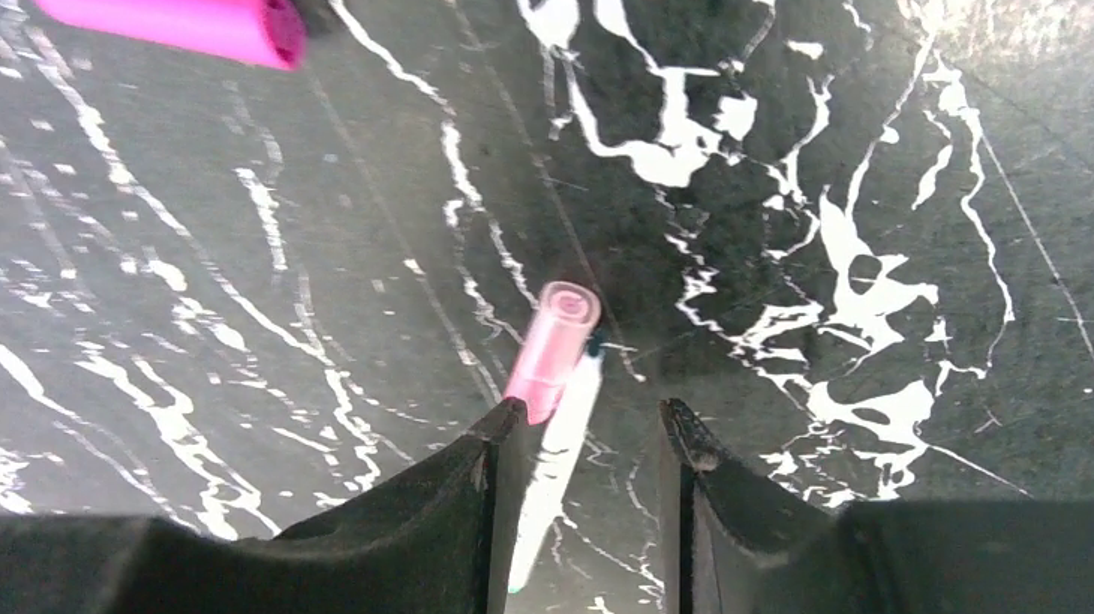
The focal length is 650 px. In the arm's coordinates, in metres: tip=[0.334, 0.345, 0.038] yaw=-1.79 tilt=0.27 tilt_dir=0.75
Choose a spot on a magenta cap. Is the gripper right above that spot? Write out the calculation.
Magenta cap: pixel (167, 14)
Where the gripper would land: (597, 380)
Gap right in the picture ≈ -0.068 m
Gap up in the picture ≈ 0.081 m
Picture right, in the arm's axes = (cos(yaw), sin(yaw)) = (cos(-1.79), sin(-1.79)) = (-0.217, -0.976)
Picture up, in the arm's axes = (-sin(yaw), cos(yaw)) = (0.976, -0.217)
Move = gap right × picture right + gap up × picture up = -0.068 × (-0.217, -0.976) + 0.081 × (0.976, -0.217) = (0.094, 0.049) m
New position = tip + move = (0.334, 0.345) + (0.094, 0.049) = (0.428, 0.394) m
Distance to move = √(0.094² + 0.049²) = 0.106 m
Lined up (within 0.02 m)? 0.106 ≥ 0.02, so no
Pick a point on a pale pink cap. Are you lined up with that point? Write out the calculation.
Pale pink cap: pixel (553, 352)
Where the gripper would land: (597, 380)
Gap right in the picture ≈ -0.008 m
Gap up in the picture ≈ 0.014 m
Picture right, in the arm's axes = (cos(yaw), sin(yaw)) = (cos(-1.79), sin(-1.79)) = (-0.217, -0.976)
Picture up, in the arm's axes = (-sin(yaw), cos(yaw)) = (0.976, -0.217)
Move = gap right × picture right + gap up × picture up = -0.008 × (-0.217, -0.976) + 0.014 × (0.976, -0.217) = (0.015, 0.005) m
New position = tip + move = (0.334, 0.345) + (0.015, 0.005) = (0.349, 0.350) m
Distance to move = √(0.015² + 0.005²) = 0.016 m
Lined up (within 0.02 m)? 0.016 < 0.02, so yes
